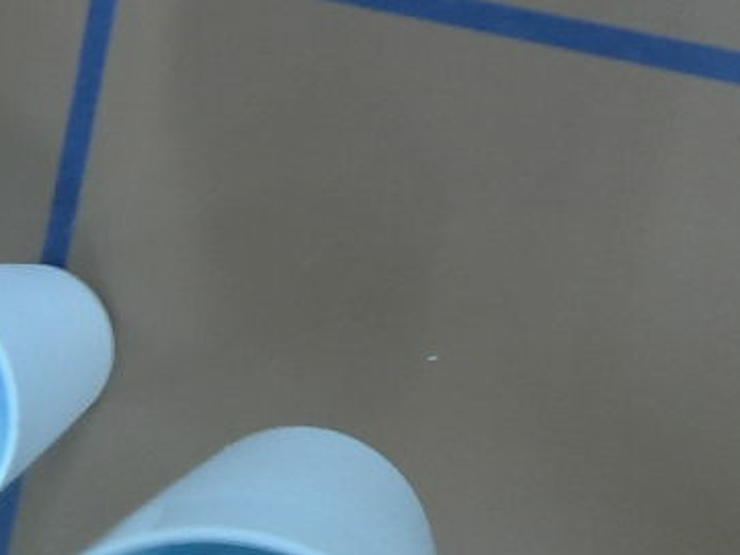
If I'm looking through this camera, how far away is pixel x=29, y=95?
About 33.1 centimeters.
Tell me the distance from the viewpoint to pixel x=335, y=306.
About 32.1 centimeters.
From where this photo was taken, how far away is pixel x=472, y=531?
About 32.3 centimeters.
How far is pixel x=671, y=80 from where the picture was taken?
About 28.9 centimeters.
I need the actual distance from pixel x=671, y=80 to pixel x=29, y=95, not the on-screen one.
About 21.8 centimeters.
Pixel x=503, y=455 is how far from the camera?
About 31.8 centimeters.
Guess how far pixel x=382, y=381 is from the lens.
About 32.2 centimeters.
